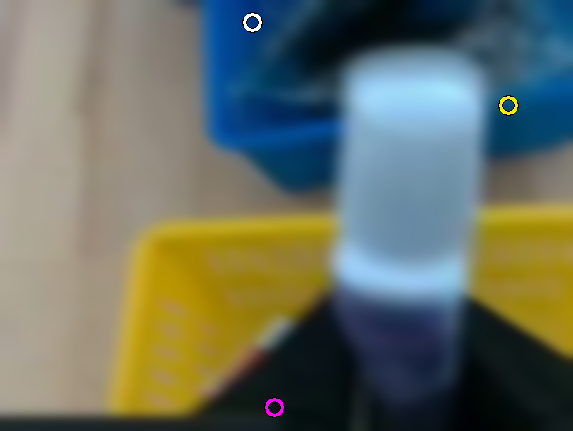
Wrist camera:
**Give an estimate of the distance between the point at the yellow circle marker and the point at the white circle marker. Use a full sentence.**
Taking depth into account, the point at the yellow circle marker and the point at the white circle marker are 12.2 cm apart.

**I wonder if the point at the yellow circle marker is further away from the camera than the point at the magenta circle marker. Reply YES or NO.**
YES

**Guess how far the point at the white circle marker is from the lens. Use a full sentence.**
In this image, the depth of the point at the white circle marker is roughly 25.0 cm.

